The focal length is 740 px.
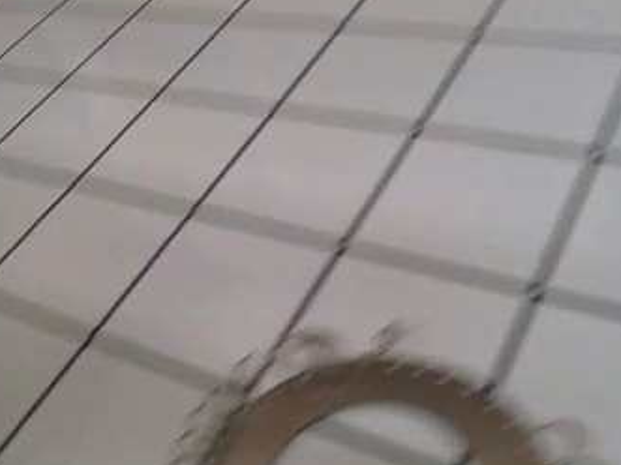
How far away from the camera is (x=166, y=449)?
0.323 meters

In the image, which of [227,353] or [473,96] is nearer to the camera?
[227,353]

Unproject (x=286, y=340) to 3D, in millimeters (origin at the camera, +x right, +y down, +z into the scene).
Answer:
(-12, 52, 355)

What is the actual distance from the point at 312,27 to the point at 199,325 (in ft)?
0.918

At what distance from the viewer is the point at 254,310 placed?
373mm

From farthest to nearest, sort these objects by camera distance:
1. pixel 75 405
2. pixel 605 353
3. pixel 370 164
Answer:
1. pixel 370 164
2. pixel 75 405
3. pixel 605 353

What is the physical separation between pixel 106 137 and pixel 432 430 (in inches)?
12.66

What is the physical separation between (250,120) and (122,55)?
0.550 feet

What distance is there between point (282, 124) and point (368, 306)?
0.167 metres

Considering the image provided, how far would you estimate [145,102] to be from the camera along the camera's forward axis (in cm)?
53.7

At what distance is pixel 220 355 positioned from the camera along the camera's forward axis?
35.6 cm

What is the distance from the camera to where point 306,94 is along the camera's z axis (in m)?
0.499

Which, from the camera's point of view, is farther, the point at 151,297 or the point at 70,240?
the point at 70,240

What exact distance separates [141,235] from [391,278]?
153 millimetres

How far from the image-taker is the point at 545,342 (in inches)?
12.89

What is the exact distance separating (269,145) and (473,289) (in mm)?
174

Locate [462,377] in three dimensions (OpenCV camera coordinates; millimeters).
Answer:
(65, 63, 321)

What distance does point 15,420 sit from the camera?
35.1 cm

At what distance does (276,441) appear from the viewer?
314 millimetres

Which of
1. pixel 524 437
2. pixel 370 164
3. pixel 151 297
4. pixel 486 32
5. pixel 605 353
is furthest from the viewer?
pixel 486 32

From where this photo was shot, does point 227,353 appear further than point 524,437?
Yes

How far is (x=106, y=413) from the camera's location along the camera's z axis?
0.344 meters

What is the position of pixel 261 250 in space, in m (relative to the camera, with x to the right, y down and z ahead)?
(-0.027, 0.010, 0.403)
